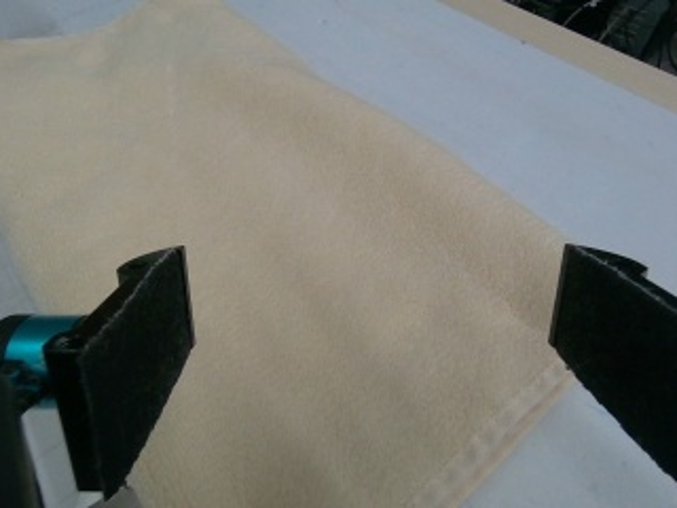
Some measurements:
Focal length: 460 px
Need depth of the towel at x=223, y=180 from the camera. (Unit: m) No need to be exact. 0.23 m.
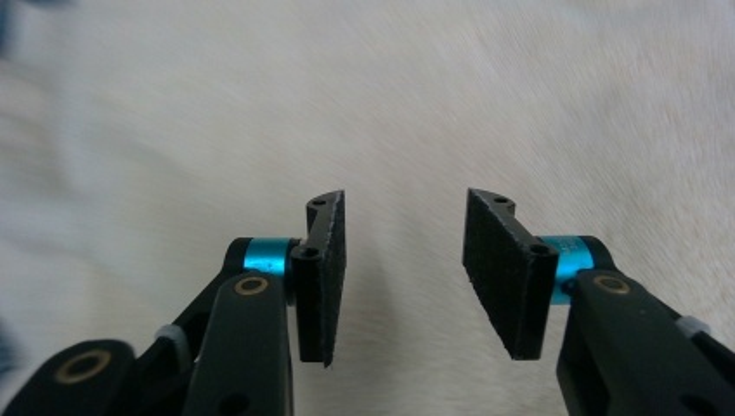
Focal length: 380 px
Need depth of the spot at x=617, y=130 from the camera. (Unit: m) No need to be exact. 0.17 m.
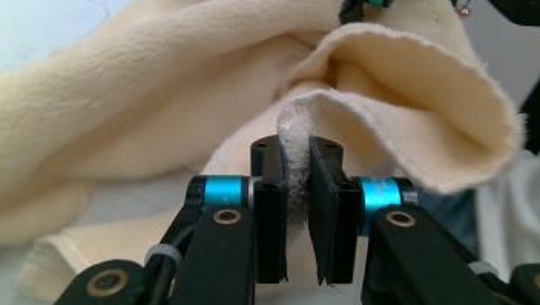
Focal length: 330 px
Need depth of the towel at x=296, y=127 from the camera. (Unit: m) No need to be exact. 0.12 m.
